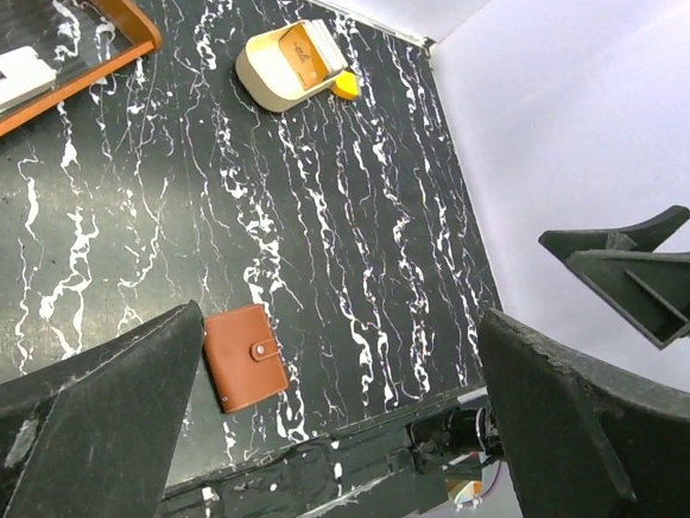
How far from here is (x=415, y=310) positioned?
0.738m

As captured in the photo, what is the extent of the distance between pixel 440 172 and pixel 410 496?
0.571 metres

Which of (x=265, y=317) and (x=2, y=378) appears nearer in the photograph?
(x=2, y=378)

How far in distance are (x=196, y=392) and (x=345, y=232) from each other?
0.315 meters

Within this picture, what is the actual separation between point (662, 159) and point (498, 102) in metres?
0.329

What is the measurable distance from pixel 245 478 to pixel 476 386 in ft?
1.423

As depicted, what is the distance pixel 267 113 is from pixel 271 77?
0.062m

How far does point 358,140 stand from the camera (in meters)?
0.777

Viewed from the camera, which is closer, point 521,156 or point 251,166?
point 251,166

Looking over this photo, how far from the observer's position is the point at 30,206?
440 millimetres

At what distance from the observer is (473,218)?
0.930 metres

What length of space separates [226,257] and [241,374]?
14.1 centimetres

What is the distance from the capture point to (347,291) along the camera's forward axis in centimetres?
66.0

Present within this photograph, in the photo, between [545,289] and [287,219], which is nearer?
[287,219]

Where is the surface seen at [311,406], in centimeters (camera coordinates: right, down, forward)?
(-4.0, 18.0, 56.8)

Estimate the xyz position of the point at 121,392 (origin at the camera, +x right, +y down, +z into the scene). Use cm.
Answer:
(-4.7, 2.8, 9.6)

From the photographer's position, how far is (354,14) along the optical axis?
0.888m

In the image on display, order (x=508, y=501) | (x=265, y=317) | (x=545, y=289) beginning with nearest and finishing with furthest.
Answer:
(x=265, y=317) → (x=508, y=501) → (x=545, y=289)

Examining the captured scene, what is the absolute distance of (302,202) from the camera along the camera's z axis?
65.9cm

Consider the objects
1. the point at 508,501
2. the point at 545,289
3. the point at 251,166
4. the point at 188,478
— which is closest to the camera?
the point at 188,478

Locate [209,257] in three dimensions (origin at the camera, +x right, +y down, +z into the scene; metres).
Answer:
(-0.158, -0.002, 0.542)

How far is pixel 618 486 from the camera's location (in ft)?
0.240

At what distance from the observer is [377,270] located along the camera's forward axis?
71.2 cm
